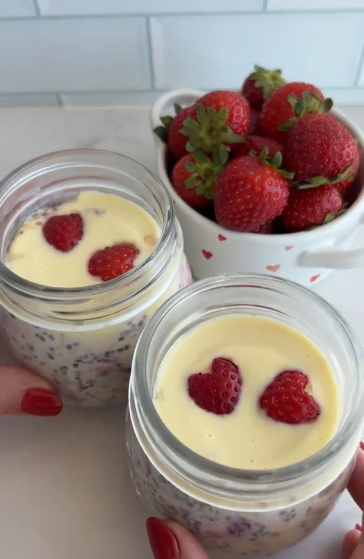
depth to the strawberry near x=250, y=192 (centimeters) ... 44
the ripe red strawberry near x=321, y=152 depth estimate (centimeters) ... 45
the heart-shaped strawberry slice near x=289, y=399 depth (from camera) (centimeters) ... 38
the heart-shaped strawberry slice near x=289, y=399 distance from the ripe red strawberry near x=321, y=152 (centimeters) ... 12
